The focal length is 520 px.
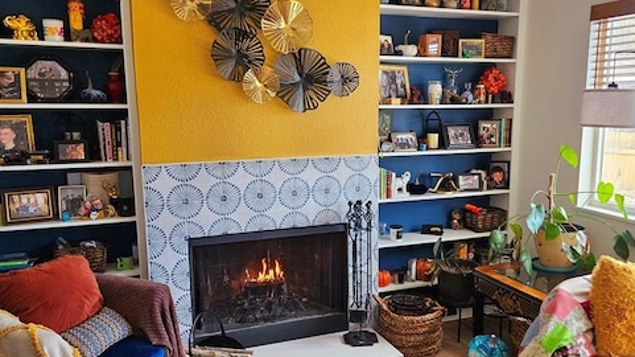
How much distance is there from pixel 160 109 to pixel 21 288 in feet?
3.52

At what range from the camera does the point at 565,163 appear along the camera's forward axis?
341cm

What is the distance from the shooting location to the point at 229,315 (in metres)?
3.19

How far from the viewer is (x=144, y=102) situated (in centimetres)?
280

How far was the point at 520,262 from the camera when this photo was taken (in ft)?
10.5

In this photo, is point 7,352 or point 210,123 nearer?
point 7,352

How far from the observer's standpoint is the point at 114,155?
9.66ft

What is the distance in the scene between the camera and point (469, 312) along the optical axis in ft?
12.6

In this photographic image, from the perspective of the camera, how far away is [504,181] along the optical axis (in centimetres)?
387

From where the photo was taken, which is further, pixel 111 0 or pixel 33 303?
pixel 111 0

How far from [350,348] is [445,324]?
0.94 meters

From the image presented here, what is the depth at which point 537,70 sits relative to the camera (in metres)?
3.58

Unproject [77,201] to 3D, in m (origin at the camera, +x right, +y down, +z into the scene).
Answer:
(-1.31, 0.13, 2.98)

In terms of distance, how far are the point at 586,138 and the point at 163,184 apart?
2592 millimetres

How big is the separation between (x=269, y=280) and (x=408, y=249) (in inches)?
45.6

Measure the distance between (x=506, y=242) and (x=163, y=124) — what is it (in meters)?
2.34

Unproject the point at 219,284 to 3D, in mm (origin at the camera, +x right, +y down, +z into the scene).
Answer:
(-574, 629, 3155)

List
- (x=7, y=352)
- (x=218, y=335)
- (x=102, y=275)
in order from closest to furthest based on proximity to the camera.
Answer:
(x=7, y=352) → (x=102, y=275) → (x=218, y=335)

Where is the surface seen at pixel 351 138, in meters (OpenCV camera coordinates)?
(0.22, -0.25, 3.24)

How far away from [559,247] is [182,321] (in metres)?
2.18

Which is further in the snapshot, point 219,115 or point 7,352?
point 219,115

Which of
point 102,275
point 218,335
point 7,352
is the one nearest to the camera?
point 7,352

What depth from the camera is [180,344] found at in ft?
8.22
